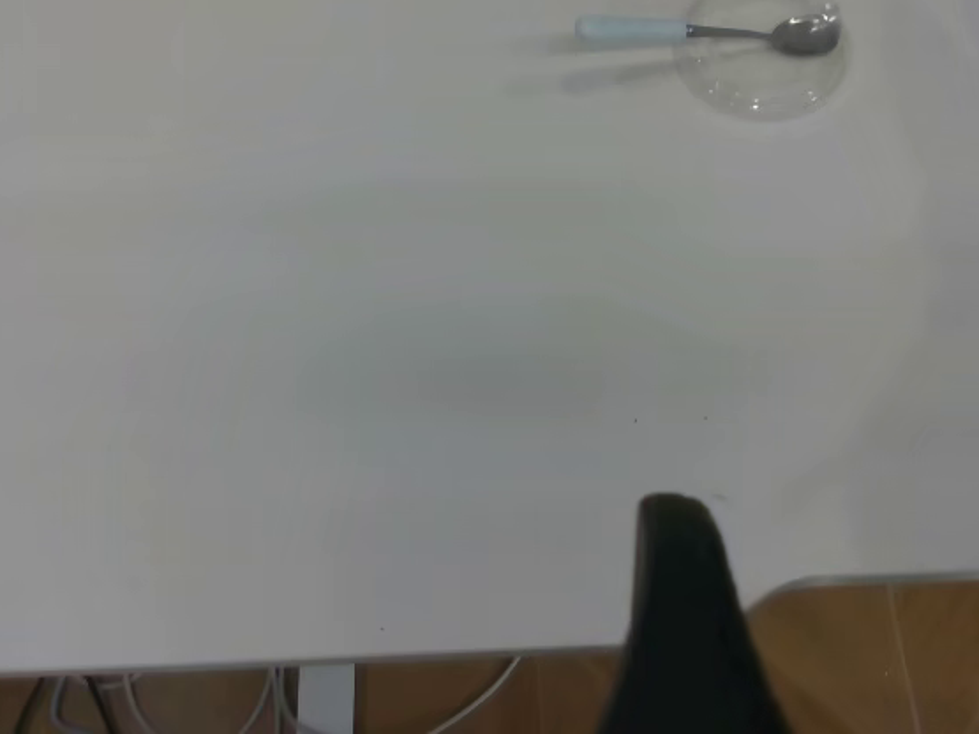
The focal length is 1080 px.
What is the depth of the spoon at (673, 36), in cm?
57.1
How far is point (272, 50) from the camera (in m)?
0.584
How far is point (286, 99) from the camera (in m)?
0.571
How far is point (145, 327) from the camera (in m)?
0.517
